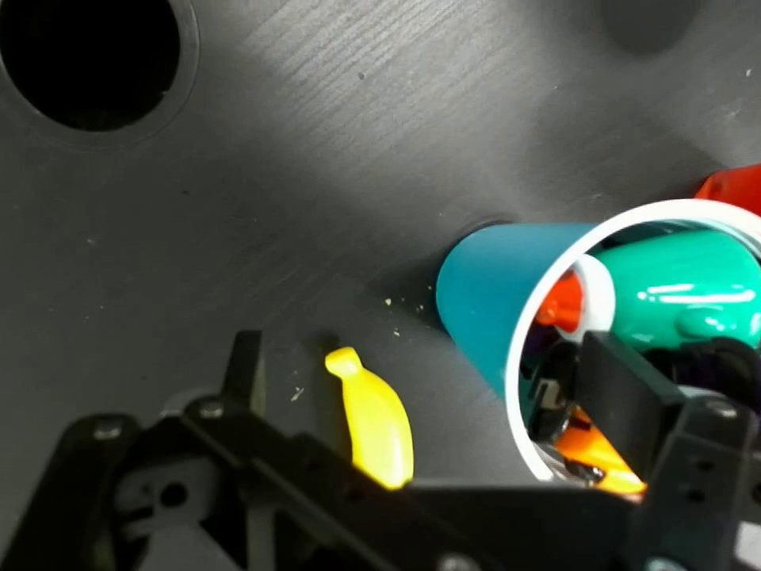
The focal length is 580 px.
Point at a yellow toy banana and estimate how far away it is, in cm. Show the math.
Pixel: (376, 413)
Endpoints: (348, 424), (403, 408)
Apparent size = √((403 - 348)² + (424 - 408)²) = 57 px
Real size ≈ 2.7 cm
Depth = focal length · real size / apparent size = 580 · 2.7 / 57 = 27.5 cm
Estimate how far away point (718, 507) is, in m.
0.082
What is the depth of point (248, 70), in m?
0.251
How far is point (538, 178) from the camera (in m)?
0.276
